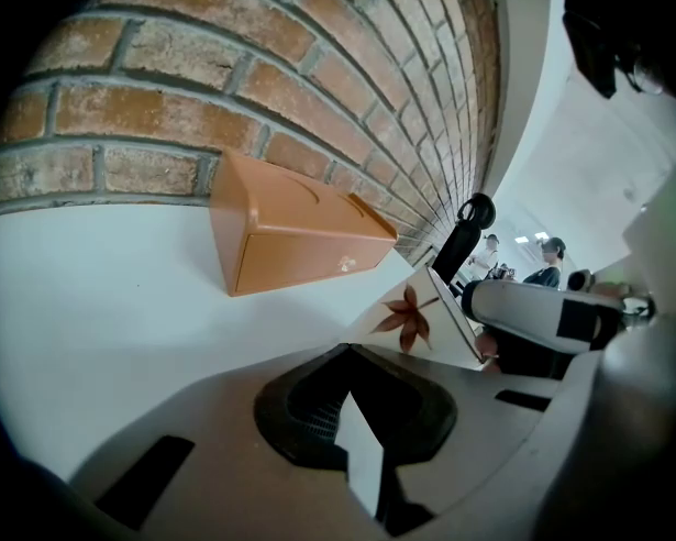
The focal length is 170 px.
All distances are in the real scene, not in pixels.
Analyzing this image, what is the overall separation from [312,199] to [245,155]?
3.99 inches

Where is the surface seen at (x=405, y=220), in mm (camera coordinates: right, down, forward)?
(264, -198, 609)

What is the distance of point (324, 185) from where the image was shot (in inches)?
10.35

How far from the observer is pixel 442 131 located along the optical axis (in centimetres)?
30.8

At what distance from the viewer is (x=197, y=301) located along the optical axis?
106mm

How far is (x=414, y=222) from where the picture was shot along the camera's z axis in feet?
2.285

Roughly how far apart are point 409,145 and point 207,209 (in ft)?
1.325

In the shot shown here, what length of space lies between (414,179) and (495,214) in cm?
47.5

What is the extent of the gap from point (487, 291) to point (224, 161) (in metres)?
0.242

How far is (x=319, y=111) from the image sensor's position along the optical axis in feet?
0.537

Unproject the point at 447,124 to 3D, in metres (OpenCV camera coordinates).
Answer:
(0.287, -0.384, 0.296)

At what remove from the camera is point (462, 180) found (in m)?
0.670

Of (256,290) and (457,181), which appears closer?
(256,290)

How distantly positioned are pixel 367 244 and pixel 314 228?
93 millimetres

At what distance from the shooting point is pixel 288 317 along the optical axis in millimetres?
145

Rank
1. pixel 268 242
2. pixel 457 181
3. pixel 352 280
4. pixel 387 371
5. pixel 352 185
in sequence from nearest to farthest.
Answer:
pixel 387 371
pixel 268 242
pixel 352 280
pixel 352 185
pixel 457 181

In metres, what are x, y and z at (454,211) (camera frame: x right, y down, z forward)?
(0.894, -0.451, 1.067)

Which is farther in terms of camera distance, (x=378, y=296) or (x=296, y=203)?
(x=378, y=296)

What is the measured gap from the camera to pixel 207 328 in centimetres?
9.9

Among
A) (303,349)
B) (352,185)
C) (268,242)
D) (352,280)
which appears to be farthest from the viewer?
(352,185)

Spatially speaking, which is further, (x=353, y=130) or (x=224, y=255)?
(x=353, y=130)

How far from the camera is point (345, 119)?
189mm

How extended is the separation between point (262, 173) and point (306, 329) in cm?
16.8
